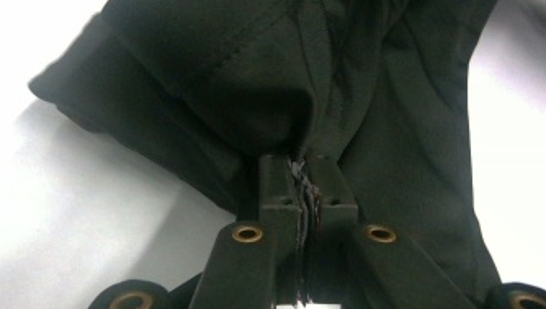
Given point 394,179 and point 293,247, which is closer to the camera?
point 293,247

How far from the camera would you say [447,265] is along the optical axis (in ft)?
0.480

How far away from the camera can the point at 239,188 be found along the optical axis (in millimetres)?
109

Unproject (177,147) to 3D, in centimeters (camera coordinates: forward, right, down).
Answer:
(11.0, -3.0, -0.2)

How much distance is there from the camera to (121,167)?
0.396 ft

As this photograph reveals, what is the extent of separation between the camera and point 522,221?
0.177m

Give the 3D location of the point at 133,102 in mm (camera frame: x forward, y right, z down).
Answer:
(104, -41, -15)

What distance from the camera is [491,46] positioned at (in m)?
0.232

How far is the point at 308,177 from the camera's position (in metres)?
0.093

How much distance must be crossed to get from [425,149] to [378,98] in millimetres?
33

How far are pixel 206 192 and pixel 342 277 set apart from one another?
2.00 inches

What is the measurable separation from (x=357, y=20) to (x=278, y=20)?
0.291ft

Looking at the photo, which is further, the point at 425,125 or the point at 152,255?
the point at 425,125

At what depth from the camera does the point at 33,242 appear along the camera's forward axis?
0.335 ft

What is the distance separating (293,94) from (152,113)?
4.3 centimetres

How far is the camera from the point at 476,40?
0.713 ft

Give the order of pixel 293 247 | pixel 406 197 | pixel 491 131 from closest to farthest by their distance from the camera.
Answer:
1. pixel 293 247
2. pixel 406 197
3. pixel 491 131

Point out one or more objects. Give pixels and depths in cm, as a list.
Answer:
- black garment (241,76): 10.1 cm
